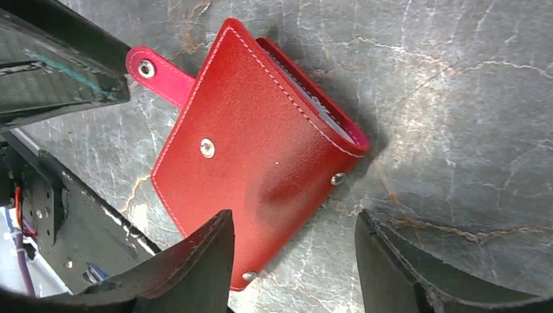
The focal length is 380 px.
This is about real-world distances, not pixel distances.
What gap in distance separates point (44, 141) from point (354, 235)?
32.4 cm

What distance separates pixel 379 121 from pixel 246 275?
0.095 m

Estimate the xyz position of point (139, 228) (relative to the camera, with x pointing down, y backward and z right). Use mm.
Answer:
(51, -268, -97)

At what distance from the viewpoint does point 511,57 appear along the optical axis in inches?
4.33

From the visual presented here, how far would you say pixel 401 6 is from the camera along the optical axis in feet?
0.426

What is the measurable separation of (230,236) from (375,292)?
0.055 metres

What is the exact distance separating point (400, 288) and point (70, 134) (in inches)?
12.33

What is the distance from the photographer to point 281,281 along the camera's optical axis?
0.185 meters

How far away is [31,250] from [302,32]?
40.4cm

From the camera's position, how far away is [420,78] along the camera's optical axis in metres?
0.128

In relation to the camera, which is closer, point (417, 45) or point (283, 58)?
point (417, 45)

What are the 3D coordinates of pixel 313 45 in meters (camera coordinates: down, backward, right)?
(-0.045, -0.156, 0.015)

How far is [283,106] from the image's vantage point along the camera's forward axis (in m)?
0.141

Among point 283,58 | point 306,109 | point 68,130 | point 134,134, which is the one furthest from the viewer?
point 68,130

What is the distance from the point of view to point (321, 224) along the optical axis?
0.540 ft

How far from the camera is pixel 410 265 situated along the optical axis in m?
0.087

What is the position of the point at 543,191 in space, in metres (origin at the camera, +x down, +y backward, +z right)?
(0.010, -0.108, 0.081)

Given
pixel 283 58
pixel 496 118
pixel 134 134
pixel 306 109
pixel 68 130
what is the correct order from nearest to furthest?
1. pixel 496 118
2. pixel 306 109
3. pixel 283 58
4. pixel 134 134
5. pixel 68 130

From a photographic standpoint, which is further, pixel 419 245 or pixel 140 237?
pixel 140 237

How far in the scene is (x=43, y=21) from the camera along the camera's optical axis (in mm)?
190

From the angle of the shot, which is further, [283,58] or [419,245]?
[283,58]

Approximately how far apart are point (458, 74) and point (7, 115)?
18.5 cm

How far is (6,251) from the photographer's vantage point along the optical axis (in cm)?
48.6
